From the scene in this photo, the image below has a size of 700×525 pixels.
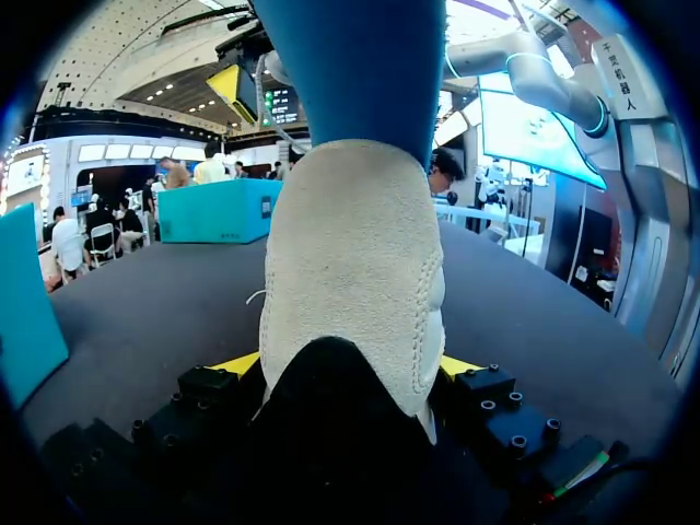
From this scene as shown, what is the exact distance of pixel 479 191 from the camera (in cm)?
241.5

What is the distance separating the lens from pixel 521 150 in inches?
38.78

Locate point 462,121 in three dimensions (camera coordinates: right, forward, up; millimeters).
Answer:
(2795, 4336, 3581)

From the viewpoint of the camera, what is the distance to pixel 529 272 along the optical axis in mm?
344

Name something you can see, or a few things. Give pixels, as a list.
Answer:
- insole (351, 66)

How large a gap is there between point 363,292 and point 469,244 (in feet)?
1.90

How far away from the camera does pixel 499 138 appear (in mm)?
1030

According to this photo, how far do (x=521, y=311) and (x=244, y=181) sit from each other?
51.8cm

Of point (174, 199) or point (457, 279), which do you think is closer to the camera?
point (457, 279)

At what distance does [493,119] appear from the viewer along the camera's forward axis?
1.00 m

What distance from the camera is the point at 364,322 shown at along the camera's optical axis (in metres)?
0.07

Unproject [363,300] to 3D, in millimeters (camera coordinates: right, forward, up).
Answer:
(5, 67, -9)

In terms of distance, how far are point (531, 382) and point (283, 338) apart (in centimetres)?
16.9

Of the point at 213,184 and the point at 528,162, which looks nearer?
the point at 213,184

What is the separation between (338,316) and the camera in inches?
2.64

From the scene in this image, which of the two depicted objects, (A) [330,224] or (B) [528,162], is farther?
(B) [528,162]

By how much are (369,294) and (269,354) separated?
0.130 ft

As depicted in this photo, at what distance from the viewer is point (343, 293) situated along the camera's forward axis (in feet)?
0.22
